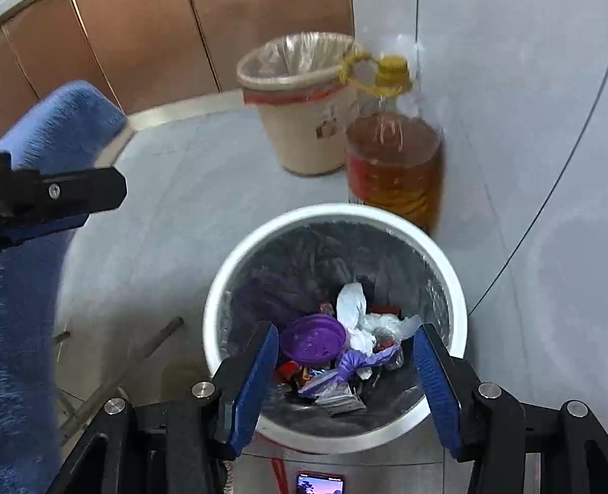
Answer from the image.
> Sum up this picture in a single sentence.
A robot gripper with blue-padded fingers is positioned over a lined trash bin holding a purple round plastic item and crumpled wrappers, with another bin and a large bottle of amber liquid behind it.
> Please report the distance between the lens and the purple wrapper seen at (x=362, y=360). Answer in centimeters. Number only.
35.3
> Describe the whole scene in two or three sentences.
Two black gripper fingers with blue pads reach over a white-rimmed bin with a dark liner, which contains a purple round plastic item and assorted wrappers. Behind it, a second lined bin and a clear bottle of amber liquid with a yellow cap stand on a grey floor near a pale tiled wall. Blue fabric hangs at the left, and a phone with a lit screen is partly visible at the bottom.
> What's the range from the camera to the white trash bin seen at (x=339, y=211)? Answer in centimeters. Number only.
33.5
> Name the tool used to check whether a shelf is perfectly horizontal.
A spirit level
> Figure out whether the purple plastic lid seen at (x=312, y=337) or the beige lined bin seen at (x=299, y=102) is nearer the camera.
purple plastic lid
